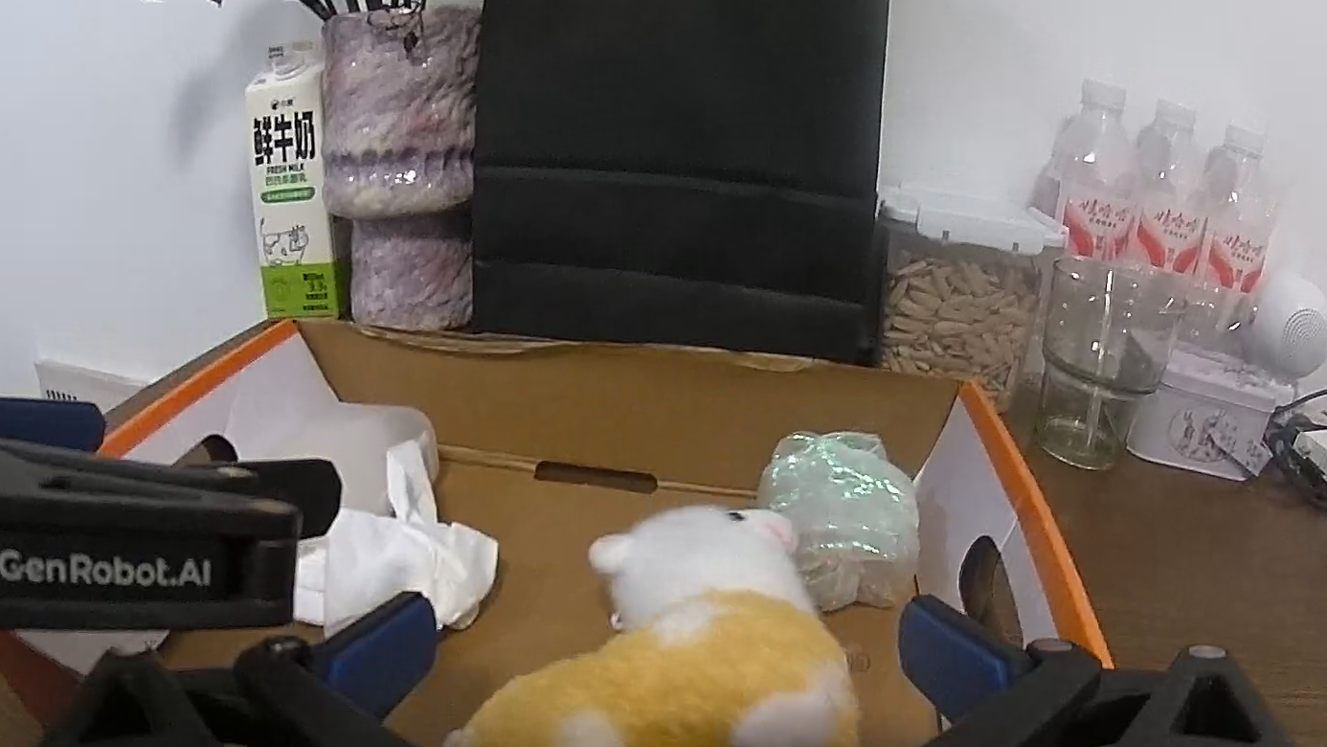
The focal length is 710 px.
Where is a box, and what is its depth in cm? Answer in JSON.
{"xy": [1035, 510], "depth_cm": 20.1}
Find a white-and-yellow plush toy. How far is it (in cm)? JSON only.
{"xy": [669, 689], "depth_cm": 15.5}
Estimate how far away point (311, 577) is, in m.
0.235
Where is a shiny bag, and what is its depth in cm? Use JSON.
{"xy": [837, 516], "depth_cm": 23.5}
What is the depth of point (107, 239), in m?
0.699
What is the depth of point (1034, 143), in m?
0.437
